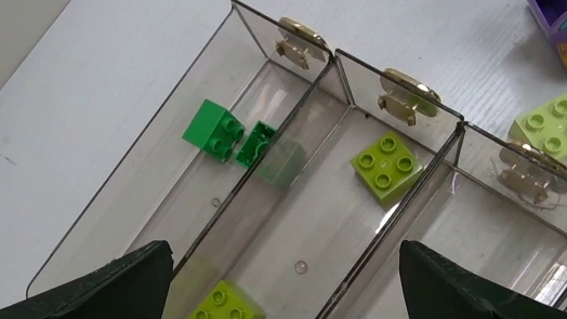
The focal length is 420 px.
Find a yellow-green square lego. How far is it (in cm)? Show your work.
Position in the image: (386, 165)
Opposite edges: (367, 185), (410, 152)
Apparent span = √((410 - 367)² + (185 - 152)²) = 54 px
Real span ≈ 3.2 cm
Distance from the camera = focal length · real span / apparent span = 420 · 3.2 / 54 = 24.9 cm
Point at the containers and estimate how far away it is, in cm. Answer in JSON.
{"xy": [306, 263], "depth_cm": 27.2}
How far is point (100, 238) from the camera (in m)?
0.318
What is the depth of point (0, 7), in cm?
35.0
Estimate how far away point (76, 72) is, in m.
0.366
